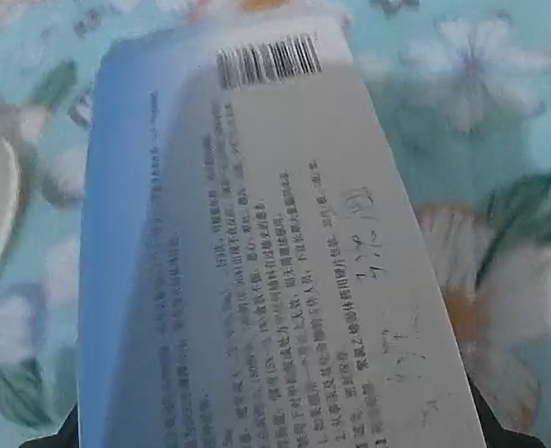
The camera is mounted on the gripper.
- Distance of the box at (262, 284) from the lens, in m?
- approx. 0.10 m
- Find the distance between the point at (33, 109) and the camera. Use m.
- approx. 0.21 m
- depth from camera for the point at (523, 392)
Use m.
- approx. 0.11 m
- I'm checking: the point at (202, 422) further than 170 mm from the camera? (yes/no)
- no
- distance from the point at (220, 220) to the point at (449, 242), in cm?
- approx. 6 cm
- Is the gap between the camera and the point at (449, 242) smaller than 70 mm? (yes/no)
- no
